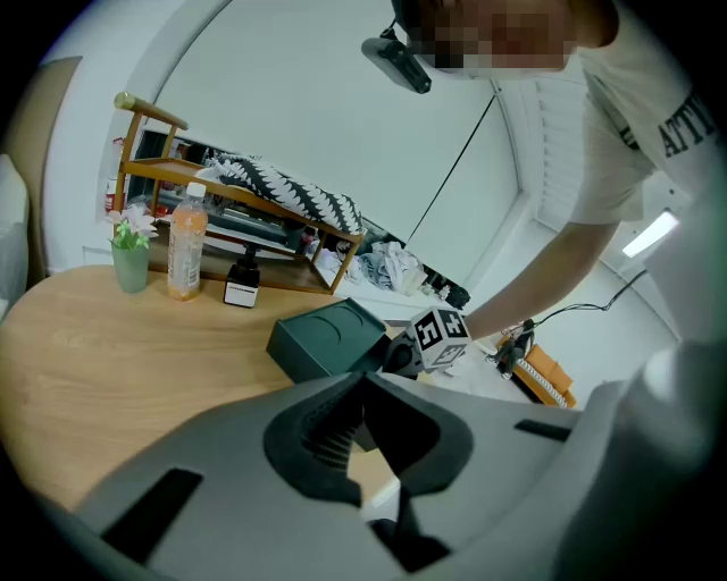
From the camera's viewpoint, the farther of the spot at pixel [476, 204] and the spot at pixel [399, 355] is the spot at pixel [476, 204].
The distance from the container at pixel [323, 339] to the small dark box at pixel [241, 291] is 20.7 cm.
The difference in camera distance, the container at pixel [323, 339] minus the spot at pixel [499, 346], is -207.1 cm.
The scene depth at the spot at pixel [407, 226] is 129.9 cm.
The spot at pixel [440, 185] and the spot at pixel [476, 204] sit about 75.2 cm from each other.
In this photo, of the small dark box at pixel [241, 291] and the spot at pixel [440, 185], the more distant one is the spot at pixel [440, 185].
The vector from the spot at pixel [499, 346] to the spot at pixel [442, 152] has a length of 292.1 cm.
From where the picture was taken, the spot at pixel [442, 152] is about 102.8 cm away.
